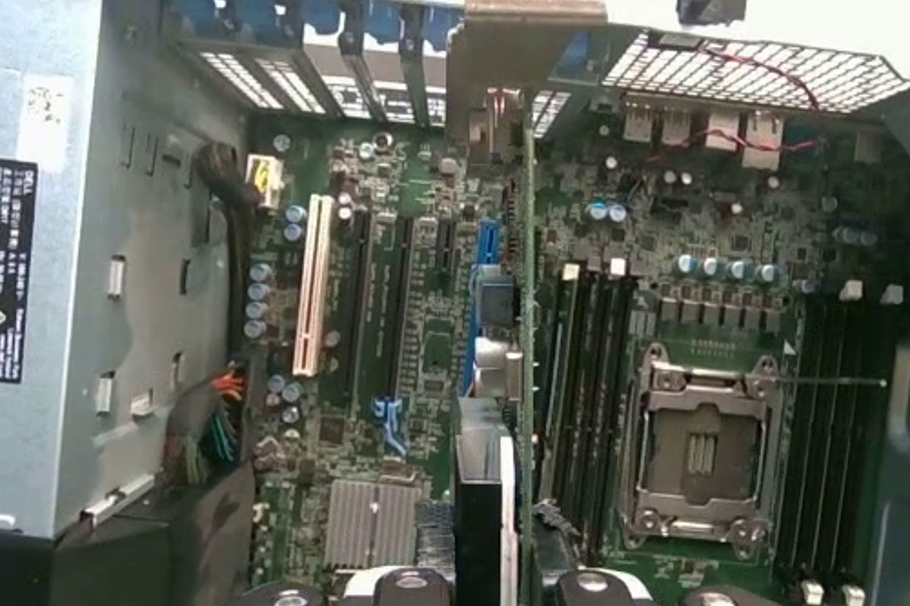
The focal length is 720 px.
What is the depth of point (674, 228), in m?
0.350
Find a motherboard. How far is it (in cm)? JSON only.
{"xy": [717, 290], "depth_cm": 35.2}
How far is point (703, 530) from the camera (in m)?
0.351
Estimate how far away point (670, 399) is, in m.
0.347
